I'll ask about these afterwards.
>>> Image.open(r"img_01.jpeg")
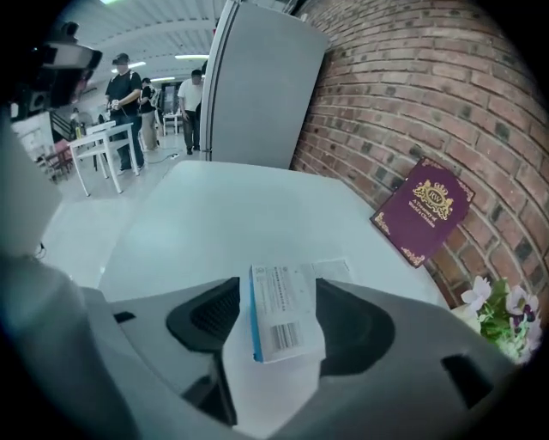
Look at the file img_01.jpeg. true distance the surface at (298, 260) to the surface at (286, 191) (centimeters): 19.4
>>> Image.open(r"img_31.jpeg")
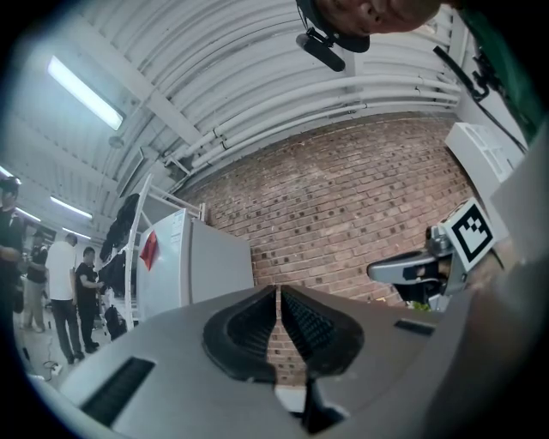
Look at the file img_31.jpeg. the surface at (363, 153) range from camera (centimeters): 91.6
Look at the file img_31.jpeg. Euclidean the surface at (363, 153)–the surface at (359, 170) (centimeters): 20.3
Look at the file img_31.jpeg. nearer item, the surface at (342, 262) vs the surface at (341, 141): surface at (342, 262)
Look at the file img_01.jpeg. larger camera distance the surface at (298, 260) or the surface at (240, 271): surface at (298, 260)
